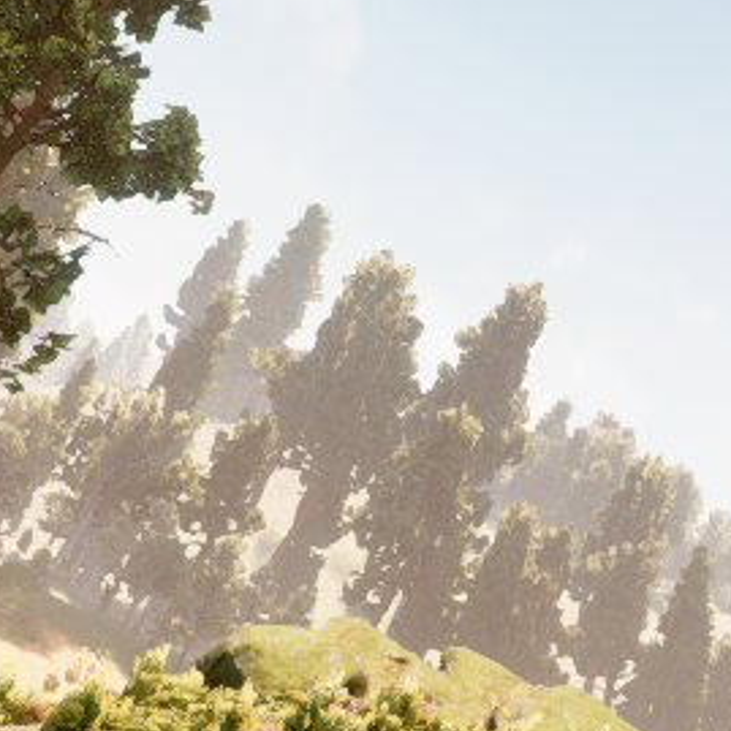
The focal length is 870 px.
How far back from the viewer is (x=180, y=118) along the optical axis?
1004 inches

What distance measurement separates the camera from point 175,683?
10098mm

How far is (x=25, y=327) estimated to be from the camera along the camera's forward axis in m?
23.7

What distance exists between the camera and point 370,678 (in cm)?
1396

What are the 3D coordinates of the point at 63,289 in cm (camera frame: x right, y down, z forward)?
(-812, -248, 2502)

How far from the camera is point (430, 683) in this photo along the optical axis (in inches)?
559

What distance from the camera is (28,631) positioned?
86.8 m

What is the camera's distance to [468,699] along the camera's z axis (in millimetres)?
14212

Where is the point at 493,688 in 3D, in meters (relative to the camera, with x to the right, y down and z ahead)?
(2.11, 4.71, 14.79)

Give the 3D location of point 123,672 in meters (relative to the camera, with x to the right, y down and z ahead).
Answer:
(-21.19, 25.96, 90.81)

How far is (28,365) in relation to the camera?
897 inches

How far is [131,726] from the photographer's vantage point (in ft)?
24.3

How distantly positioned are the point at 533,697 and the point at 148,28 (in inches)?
999
